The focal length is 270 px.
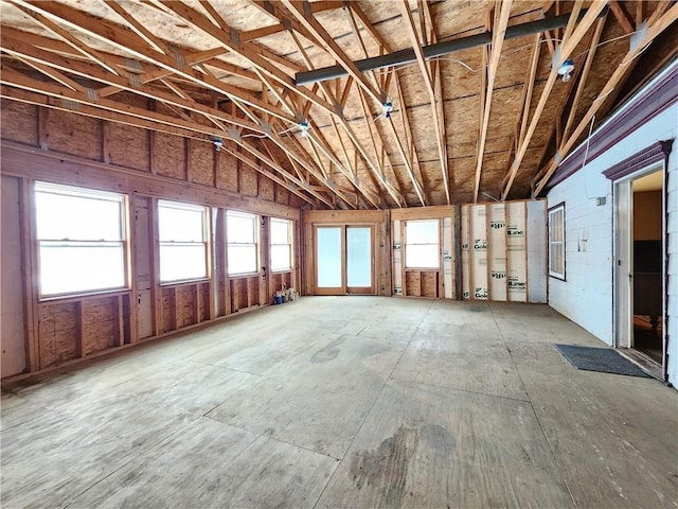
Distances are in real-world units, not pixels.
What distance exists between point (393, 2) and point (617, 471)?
450 centimetres

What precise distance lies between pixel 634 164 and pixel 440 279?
4.85 m

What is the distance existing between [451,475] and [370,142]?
18.9 feet

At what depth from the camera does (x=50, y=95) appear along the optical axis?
321cm

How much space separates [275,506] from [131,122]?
16.0ft

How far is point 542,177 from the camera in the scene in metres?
6.38

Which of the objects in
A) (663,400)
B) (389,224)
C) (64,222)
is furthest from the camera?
(389,224)

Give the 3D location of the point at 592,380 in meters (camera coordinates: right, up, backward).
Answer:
(2.65, -1.31, -2.83)

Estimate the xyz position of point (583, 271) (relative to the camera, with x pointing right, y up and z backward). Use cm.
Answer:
(409, -29, -454)

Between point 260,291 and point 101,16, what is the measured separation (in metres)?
5.35

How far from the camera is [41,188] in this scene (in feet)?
11.3

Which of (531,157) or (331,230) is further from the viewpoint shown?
(331,230)

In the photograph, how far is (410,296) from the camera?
26.4ft

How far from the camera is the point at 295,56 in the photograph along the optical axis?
3.69m

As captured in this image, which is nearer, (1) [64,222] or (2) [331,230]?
(1) [64,222]

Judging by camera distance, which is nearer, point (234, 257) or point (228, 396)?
point (228, 396)

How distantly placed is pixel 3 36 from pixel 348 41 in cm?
341

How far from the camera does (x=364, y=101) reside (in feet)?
14.7

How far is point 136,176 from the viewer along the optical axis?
4.29 m

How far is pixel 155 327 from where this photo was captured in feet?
14.8

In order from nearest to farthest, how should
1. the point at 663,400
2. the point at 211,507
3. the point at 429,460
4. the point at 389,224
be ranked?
the point at 211,507
the point at 429,460
the point at 663,400
the point at 389,224

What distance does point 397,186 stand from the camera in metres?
7.47

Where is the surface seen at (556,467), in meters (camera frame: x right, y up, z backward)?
(1.39, -1.35, -1.73)
